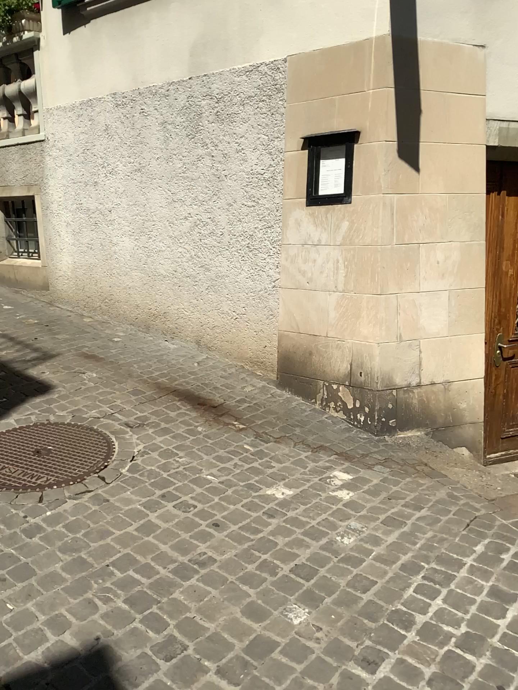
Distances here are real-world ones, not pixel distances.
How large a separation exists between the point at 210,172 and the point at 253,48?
892mm

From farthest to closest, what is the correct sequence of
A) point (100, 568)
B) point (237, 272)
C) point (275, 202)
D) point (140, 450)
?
point (237, 272), point (275, 202), point (140, 450), point (100, 568)

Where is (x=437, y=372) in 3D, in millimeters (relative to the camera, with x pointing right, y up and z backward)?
(1155, -189, -3760)

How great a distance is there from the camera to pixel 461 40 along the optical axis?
354cm

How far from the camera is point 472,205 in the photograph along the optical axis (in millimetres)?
3703

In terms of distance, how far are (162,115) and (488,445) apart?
3.50m

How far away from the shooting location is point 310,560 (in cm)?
225

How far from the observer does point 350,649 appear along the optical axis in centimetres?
181

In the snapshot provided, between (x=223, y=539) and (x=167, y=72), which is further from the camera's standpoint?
(x=167, y=72)

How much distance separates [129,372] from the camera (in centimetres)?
419

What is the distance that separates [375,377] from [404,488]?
92 centimetres

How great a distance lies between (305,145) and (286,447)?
1931 millimetres

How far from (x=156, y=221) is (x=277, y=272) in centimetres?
132

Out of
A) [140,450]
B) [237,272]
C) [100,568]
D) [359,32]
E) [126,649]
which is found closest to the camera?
[126,649]

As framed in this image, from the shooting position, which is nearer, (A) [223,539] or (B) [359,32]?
(A) [223,539]

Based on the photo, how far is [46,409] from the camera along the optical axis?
3488 millimetres

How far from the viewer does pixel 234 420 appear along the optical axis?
358 centimetres

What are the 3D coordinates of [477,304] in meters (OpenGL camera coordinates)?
(1.45, 0.26, -3.83)

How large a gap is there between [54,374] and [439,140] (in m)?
3.02

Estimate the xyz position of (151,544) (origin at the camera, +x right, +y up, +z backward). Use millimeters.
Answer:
(-435, -805, -2299)

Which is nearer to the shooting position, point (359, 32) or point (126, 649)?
point (126, 649)

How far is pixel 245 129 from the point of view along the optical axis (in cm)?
406

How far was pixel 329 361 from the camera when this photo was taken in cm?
383
